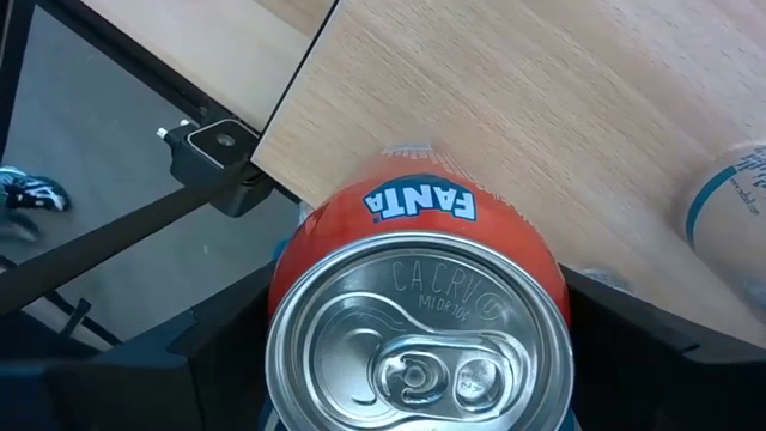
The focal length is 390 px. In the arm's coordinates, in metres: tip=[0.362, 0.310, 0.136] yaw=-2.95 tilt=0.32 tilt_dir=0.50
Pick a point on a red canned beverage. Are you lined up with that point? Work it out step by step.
Red canned beverage: at (419, 311)
Where the gripper would land: (417, 282)
Gap right in the picture: about 0.008 m
Gap up in the picture: about 0.018 m, ignoring height (the point only appears below the landing spot because of the viewpoint)
Picture right, in the arm's axes = (cos(yaw), sin(yaw)) = (cos(-2.95), sin(-2.95)) = (-0.982, -0.190)
Picture up, in the arm's axes = (-sin(yaw), cos(yaw)) = (0.190, -0.982)
Move = gap right * picture right + gap up * picture up = 0.008 * (-0.982, -0.190) + 0.018 * (0.190, -0.982) = (-0.004, -0.019) m
Goal = tip + move = (0.362, 0.310) + (-0.004, -0.019) = (0.358, 0.291) m
Distance to move = sqrt((-0.004)^2 + (-0.019)^2) = 0.019 m
Lined up (within 0.02 m)? 0.019 < 0.02, so yes
